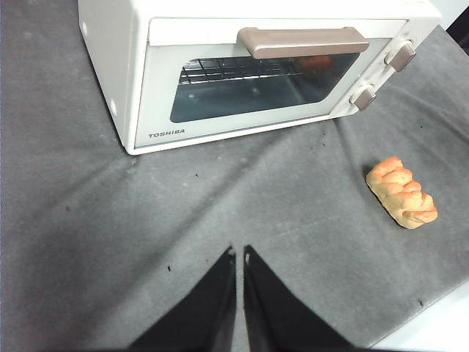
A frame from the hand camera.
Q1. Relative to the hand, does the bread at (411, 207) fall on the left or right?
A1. right

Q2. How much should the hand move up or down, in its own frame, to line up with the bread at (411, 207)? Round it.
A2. down: 0.12m

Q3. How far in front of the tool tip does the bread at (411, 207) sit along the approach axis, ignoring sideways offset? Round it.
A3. 0.29m

